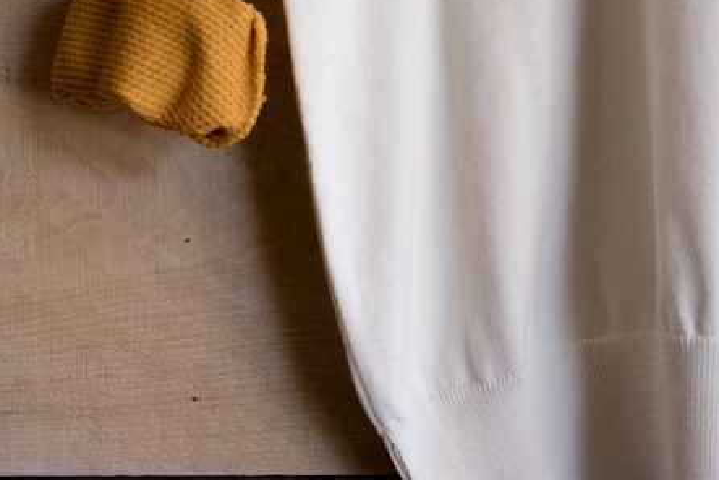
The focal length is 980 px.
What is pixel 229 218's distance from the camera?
69cm

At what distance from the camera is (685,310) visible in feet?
2.03

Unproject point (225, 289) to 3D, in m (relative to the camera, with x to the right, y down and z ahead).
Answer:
(-0.10, 0.03, 0.70)

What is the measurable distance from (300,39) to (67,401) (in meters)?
0.31

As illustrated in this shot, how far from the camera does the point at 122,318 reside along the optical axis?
0.70m

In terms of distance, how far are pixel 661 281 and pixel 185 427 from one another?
341 millimetres

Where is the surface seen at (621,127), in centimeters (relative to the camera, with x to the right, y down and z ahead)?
(17, -8, 66)

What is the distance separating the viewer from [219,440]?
0.72m

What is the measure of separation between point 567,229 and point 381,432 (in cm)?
19

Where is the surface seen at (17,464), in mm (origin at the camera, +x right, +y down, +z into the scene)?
(-248, 161, 704)

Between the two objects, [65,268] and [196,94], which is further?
[65,268]

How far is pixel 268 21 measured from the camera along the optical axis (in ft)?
2.21

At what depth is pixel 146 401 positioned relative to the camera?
2.32ft

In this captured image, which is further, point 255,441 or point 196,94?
point 255,441

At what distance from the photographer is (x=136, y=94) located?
568mm

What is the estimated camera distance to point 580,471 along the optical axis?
71 centimetres

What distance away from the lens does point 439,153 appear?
649 mm

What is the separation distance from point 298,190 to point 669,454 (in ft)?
0.97

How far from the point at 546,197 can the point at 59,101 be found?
342 millimetres

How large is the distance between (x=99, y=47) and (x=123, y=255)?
160mm

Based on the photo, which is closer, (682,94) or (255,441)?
(682,94)
